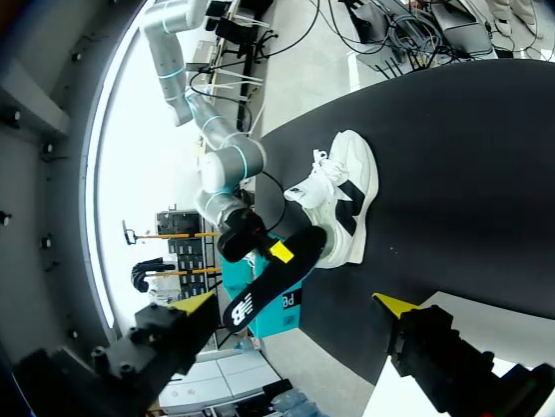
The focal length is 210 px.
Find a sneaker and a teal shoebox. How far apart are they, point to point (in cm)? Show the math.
Sneaker: at (338, 192), depth ~ 39.0 cm
Teal shoebox: at (278, 317), depth ~ 60.9 cm
Gap across the image ~ 37.5 cm
Depth gap = 60.9 - 39.0 = 21.9 cm
Straight-line distance = sqrt(gap across the image**2 + depth gap**2) = sqrt(37.5**2 + 21.9**2) = 43.4 cm
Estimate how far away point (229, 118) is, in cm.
320.5
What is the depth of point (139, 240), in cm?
210.4
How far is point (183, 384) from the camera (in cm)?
206.8
